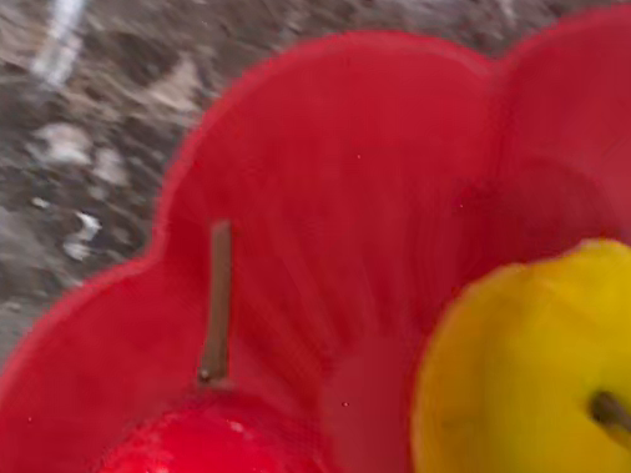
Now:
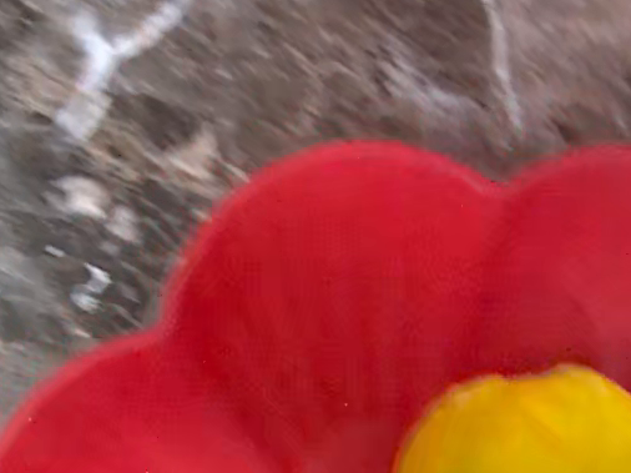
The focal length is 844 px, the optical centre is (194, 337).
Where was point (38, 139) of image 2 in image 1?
[12, 90]
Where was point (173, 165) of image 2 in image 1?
[154, 99]
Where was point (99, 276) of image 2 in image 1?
[89, 223]
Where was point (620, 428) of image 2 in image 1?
out of view
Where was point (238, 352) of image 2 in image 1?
[239, 275]
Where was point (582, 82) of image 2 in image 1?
out of view
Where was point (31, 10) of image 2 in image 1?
out of view
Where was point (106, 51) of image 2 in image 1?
out of view
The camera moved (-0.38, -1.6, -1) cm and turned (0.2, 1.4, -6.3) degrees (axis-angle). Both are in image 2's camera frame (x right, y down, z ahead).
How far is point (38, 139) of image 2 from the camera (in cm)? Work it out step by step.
In image 1: (12, 90)
Lens distortion: small, but non-square pixels can throw off triangulation
Depth ≈ 24.9 cm
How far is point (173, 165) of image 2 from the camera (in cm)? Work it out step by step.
In image 1: (154, 99)
Lens distortion: small, but non-square pixels can throw off triangulation
Depth ≈ 24.9 cm
